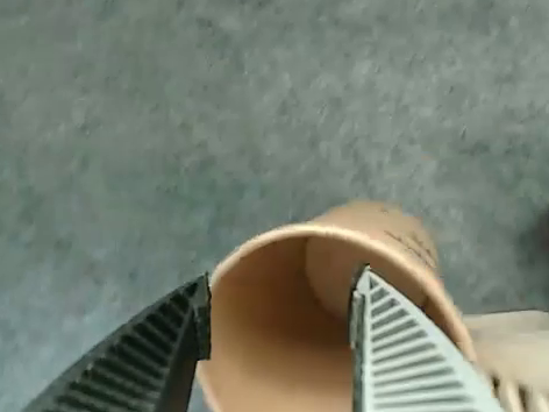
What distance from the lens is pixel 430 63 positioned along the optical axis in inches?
9.57

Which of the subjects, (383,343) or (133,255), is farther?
(133,255)

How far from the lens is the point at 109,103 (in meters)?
0.245

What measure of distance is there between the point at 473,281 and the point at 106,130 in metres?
0.175

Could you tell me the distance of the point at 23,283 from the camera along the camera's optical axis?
227 mm

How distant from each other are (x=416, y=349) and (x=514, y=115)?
0.170 meters

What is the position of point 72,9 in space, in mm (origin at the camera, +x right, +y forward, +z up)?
(-100, 256, 97)

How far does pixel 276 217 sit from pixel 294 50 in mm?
80

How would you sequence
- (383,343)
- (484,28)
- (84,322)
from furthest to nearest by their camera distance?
(484,28) > (84,322) > (383,343)

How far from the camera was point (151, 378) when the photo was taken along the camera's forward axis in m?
0.096

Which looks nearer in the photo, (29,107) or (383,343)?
(383,343)

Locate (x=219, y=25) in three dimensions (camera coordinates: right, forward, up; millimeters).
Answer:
(-27, 252, 86)

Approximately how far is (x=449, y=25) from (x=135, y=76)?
14.7cm

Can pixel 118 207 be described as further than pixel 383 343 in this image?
Yes

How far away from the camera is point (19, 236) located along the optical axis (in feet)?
0.763

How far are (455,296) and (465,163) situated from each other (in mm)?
57

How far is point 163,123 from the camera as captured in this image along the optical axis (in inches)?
9.53

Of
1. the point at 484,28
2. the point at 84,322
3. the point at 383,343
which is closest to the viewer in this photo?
the point at 383,343

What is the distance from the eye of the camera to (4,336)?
0.222m

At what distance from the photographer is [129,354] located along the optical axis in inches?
3.95

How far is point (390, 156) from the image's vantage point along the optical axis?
23.4cm

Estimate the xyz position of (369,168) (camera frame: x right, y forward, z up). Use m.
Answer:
(0.041, 0.233, 0.016)

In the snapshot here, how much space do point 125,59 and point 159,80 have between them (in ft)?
0.069
